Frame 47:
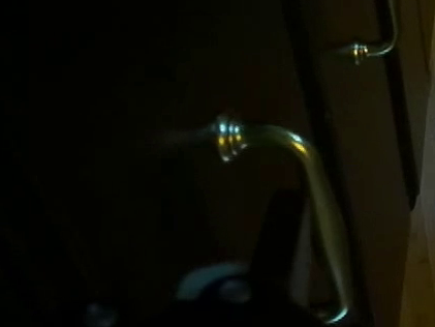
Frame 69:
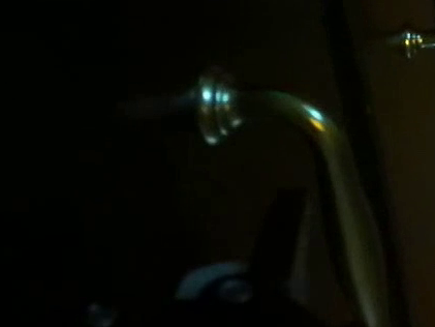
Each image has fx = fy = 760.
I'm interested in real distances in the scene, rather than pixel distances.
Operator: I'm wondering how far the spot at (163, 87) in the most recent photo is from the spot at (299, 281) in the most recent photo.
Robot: 5.7 cm
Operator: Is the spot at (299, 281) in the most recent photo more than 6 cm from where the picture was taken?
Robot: Yes
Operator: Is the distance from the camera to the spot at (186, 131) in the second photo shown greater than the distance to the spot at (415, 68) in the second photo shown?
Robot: No
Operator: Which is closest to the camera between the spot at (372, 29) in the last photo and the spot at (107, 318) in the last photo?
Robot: The spot at (107, 318) in the last photo
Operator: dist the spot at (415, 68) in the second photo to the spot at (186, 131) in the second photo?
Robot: 25.6 cm
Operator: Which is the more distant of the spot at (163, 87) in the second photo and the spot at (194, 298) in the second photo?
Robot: The spot at (163, 87) in the second photo
